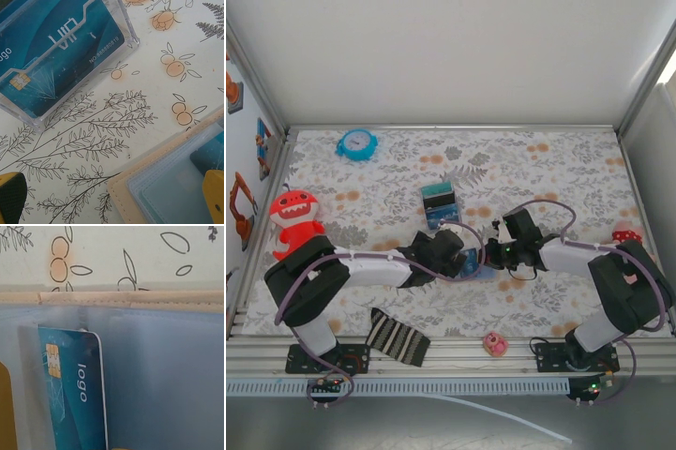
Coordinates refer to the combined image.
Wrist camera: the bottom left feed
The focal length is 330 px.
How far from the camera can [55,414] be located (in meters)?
0.112

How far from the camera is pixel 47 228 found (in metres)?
0.123

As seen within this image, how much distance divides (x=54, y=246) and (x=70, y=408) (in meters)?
0.059

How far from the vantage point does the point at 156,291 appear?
0.321ft

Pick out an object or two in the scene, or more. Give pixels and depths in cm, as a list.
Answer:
- card holder (198, 390): 8.9 cm

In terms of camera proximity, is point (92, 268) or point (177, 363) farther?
point (92, 268)

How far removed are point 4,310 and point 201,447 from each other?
0.101 metres

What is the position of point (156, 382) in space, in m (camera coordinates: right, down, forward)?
(0.013, 0.013, 0.098)

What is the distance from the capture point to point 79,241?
114 millimetres

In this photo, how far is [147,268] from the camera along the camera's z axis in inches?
3.88

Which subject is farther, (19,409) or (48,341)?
(19,409)

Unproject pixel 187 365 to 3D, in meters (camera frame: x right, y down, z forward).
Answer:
(0.020, 0.007, 0.090)

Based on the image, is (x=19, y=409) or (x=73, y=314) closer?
(x=73, y=314)

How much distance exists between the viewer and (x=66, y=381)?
0.106 metres

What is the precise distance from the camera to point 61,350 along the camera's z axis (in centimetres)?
10.6

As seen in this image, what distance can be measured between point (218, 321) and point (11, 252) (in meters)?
0.095

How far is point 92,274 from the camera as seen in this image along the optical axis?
11.3 centimetres
